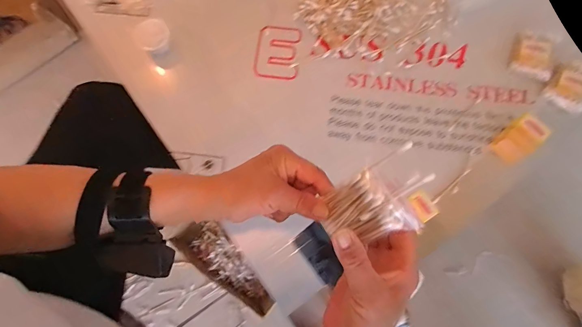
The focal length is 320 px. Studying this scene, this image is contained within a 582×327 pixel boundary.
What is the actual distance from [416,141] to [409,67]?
119 mm

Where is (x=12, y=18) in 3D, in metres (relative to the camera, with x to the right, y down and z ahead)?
(-0.902, -0.469, 1.032)

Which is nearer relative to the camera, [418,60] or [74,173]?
[74,173]

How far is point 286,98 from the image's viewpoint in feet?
1.756

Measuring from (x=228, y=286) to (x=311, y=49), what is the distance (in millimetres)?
635

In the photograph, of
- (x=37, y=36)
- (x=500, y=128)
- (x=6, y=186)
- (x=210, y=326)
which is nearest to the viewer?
(x=6, y=186)

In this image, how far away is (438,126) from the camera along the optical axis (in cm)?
47.3

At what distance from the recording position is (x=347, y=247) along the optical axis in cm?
24.0

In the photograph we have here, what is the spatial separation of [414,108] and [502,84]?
13.9 cm

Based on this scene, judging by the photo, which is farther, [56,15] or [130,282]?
[56,15]

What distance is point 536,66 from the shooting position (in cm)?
47.5

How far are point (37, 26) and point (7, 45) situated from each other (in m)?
0.104

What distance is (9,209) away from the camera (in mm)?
266

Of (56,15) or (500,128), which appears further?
(56,15)

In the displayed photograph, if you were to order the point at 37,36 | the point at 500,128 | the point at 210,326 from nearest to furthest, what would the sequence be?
the point at 500,128, the point at 210,326, the point at 37,36

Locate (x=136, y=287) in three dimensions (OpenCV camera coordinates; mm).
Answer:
(-418, 333, 859)

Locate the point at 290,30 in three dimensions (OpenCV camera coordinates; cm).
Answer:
(0.0, -21.9, 52.4)

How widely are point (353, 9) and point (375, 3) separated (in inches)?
1.57

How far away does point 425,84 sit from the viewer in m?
0.489

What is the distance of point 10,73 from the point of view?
3.261 feet

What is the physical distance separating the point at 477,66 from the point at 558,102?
12.1 cm

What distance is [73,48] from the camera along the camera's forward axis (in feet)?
3.420

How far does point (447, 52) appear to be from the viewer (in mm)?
498
